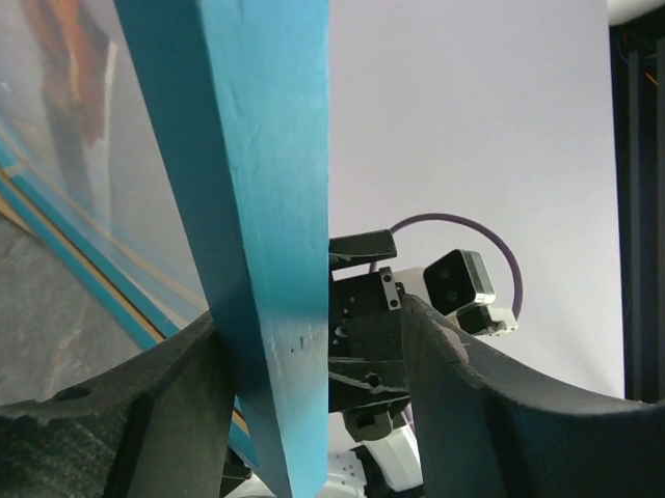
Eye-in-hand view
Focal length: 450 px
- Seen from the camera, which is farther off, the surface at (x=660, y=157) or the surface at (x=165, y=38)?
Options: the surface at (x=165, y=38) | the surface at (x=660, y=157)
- the surface at (x=660, y=157)
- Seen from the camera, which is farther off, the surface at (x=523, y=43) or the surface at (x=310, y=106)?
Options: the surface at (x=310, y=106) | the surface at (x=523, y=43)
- the surface at (x=523, y=43)
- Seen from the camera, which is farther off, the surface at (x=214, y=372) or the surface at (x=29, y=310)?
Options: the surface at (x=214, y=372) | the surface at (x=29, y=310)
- the surface at (x=29, y=310)
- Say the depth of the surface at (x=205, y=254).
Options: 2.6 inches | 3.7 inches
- 3.7 inches
